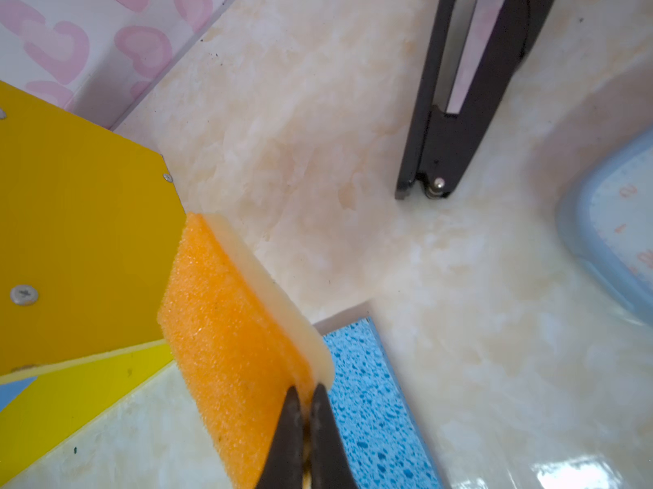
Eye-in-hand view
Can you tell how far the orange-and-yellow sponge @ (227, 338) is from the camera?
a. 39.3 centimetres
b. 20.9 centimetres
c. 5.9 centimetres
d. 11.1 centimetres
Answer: d
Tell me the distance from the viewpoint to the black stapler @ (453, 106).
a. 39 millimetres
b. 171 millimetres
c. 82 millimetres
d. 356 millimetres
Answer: b
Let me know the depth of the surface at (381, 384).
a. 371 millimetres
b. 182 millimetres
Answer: b
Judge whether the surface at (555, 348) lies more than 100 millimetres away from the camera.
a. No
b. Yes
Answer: b
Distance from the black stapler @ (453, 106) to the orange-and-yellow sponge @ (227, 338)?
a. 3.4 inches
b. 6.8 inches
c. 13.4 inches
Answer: b
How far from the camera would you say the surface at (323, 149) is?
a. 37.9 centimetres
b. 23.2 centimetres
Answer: b
